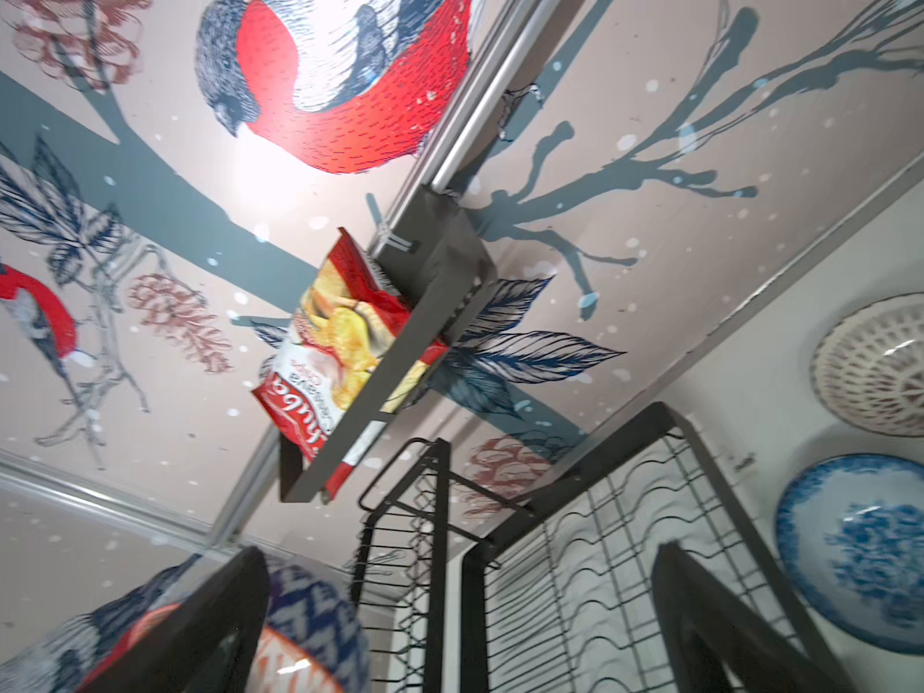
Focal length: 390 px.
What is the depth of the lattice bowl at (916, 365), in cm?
29.0
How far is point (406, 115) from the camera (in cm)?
42.1
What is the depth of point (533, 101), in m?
0.41
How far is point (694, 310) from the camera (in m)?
0.53
